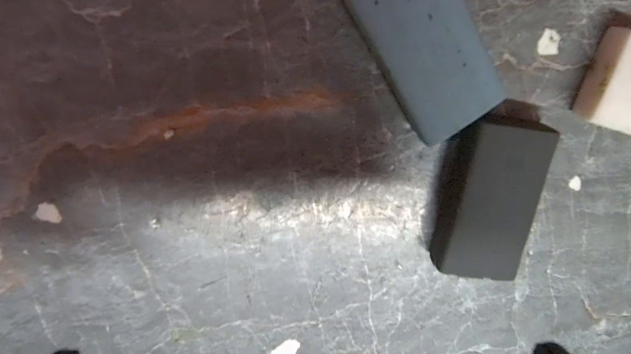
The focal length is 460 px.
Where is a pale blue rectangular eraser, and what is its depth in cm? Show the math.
Location: (408, 6)
Endpoints: (382, 68), (472, 20)
Span in pixels = √((472 − 382)² + (68 − 20)²) = 102 px
Actual span ≈ 2.5 cm
Distance from the camera = focal length × actual span / span in pixels = 460 × 2.5 / 102 = 11.3 cm
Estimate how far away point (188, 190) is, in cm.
12.5
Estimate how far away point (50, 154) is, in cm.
11.8
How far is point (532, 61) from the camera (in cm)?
12.8
